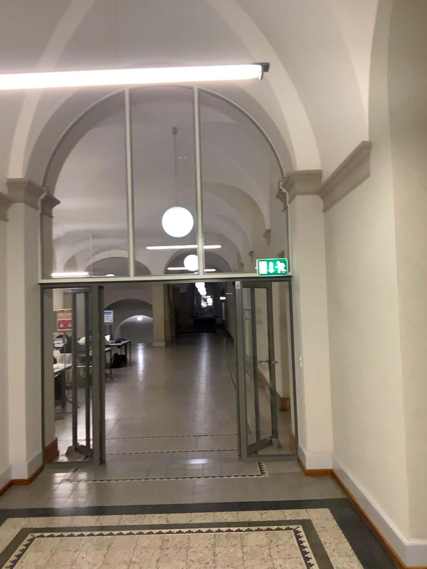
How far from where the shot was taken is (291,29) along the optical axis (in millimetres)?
4137

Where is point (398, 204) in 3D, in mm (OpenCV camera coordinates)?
(1251, -498, 3182)

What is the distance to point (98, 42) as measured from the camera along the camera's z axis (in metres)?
4.74

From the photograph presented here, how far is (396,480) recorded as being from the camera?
324 cm

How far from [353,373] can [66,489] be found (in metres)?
2.98

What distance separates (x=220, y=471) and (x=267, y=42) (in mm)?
4354

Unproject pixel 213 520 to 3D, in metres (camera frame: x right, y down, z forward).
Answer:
(0.01, 2.01, 3.93)

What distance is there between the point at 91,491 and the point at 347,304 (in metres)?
3.04

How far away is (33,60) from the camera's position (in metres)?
4.74

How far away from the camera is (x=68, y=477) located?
192 inches

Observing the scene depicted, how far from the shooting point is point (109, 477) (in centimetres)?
485

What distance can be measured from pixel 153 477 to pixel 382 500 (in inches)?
91.0

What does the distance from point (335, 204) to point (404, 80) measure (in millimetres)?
1706

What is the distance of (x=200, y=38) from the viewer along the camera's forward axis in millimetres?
4699

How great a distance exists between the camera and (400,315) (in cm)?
307

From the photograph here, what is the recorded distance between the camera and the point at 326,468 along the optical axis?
4.87 meters

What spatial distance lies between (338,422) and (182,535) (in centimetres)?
205

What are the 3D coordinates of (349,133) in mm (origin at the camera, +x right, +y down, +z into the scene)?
(1182, -1256, 4086)
